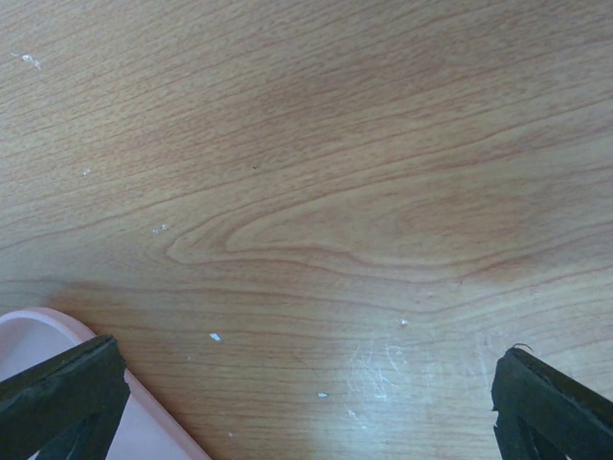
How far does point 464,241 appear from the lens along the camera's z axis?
0.122 metres

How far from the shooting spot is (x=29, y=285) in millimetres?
177

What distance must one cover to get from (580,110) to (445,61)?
3.9cm

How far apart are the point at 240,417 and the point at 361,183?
0.363 ft

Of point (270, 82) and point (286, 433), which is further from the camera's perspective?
point (286, 433)

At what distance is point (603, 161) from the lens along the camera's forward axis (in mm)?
106

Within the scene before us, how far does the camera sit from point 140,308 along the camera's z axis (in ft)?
0.533

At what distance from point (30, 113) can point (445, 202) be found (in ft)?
0.533

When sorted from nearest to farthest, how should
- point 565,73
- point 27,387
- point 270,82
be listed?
point 27,387
point 565,73
point 270,82

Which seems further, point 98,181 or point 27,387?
point 98,181

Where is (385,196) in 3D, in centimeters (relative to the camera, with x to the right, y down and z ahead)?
(2.5, -1.1, 12.5)

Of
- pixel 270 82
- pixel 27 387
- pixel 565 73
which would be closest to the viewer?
pixel 27 387

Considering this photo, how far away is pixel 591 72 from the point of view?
102 millimetres

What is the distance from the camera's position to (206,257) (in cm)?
14.8

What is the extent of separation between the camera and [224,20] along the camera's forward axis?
0.410 ft

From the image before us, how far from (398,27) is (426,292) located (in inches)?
3.26

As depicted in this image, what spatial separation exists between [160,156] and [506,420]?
134 millimetres

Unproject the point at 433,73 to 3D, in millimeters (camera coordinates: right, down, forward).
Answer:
(37, -46, 113)

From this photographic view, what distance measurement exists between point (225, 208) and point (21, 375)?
80 mm

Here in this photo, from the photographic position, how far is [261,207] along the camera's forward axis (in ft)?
0.450

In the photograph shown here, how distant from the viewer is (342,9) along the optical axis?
0.115 m

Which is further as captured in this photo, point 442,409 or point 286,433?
point 286,433

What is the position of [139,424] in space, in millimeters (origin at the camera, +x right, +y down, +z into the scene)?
(-76, 89, 176)
